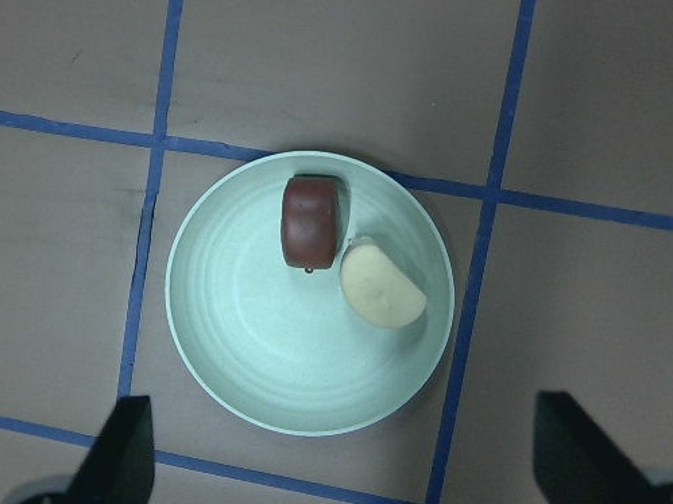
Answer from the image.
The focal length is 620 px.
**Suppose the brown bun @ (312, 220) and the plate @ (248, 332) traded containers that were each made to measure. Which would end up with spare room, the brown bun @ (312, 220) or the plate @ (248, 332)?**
The brown bun.

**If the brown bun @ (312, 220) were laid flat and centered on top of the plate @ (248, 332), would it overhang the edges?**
No.

